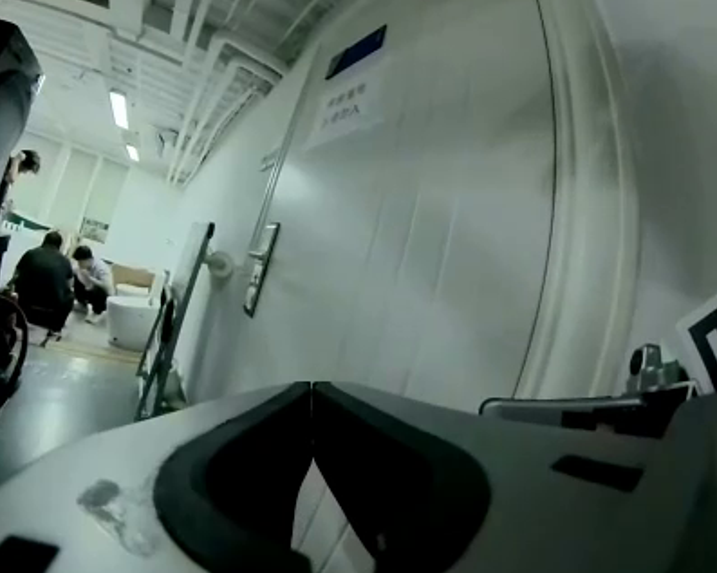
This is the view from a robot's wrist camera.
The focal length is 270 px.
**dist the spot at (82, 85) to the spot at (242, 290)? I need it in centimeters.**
Roughly 373.8 cm in a straight line.

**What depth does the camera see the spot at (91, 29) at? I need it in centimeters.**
It's about 95.3 cm away.

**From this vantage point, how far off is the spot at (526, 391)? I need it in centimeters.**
About 31.8 cm from the camera.

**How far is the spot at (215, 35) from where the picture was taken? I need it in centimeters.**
About 106.3 cm from the camera.

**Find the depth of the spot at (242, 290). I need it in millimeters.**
It's roughly 944 mm from the lens.

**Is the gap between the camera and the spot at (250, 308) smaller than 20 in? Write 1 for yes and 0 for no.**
0

